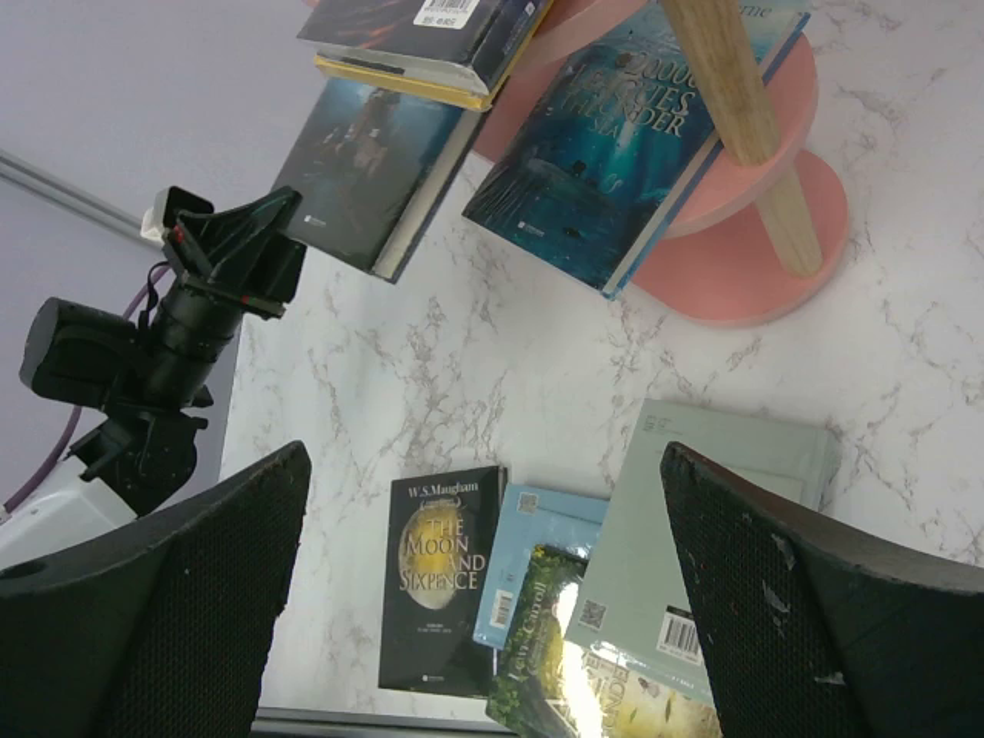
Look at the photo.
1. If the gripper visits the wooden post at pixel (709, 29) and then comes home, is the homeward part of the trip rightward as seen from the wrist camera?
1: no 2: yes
1
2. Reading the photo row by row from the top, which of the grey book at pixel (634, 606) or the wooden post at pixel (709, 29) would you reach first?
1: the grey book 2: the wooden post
2
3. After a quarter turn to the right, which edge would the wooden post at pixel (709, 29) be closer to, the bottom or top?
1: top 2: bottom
2
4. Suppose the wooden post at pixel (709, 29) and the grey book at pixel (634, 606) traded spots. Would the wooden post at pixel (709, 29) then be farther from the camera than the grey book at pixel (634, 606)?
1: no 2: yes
2
